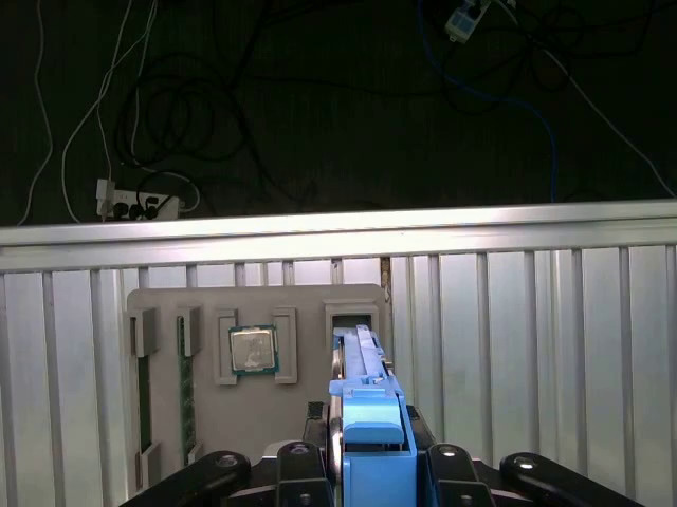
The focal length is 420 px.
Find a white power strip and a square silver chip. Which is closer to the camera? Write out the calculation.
White power strip: at (109, 195), depth ≈ 114.8 cm
Square silver chip: at (252, 343), depth ≈ 32.4 cm
Depths: 32.4 < 114.8
Closer to the camera: square silver chip
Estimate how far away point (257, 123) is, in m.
1.17
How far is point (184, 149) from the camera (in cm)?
117.3
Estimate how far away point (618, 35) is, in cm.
117.9
